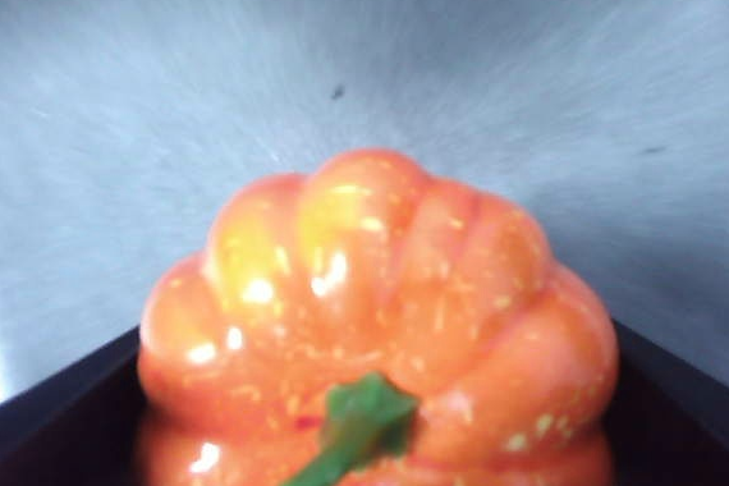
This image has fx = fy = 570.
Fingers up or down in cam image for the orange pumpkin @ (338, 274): up
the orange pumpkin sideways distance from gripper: 0.006 m left
